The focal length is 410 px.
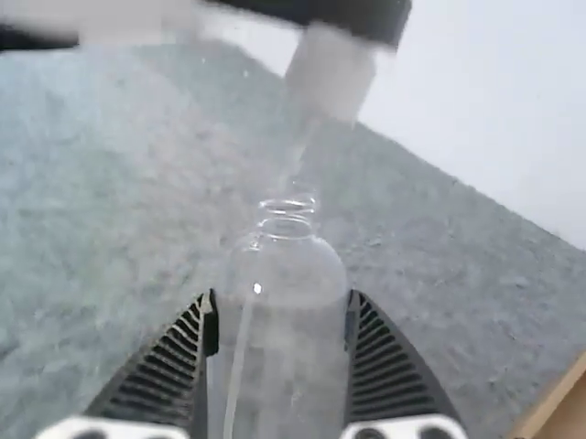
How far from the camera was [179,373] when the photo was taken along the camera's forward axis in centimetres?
9.2

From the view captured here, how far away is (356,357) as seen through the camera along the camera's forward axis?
10.0 cm

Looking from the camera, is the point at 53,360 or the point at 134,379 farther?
the point at 53,360

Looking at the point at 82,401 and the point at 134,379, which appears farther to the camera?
the point at 82,401

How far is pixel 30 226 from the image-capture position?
0.284 metres

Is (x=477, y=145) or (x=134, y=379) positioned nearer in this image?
(x=134, y=379)

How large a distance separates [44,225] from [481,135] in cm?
43.0

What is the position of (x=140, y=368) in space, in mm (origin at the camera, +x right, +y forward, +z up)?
(-35, 91, -32)

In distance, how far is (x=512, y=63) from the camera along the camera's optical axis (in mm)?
410

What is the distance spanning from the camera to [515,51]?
0.404 meters

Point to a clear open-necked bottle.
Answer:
(278, 319)

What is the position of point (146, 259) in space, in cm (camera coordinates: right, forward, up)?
(-10.6, 28.3, -2.7)

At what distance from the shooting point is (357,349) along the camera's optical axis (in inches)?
3.99

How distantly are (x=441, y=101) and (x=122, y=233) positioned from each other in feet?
1.216

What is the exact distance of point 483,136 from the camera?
46.1 cm

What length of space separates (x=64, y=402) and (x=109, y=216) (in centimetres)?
14.1

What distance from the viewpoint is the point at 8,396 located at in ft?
0.655
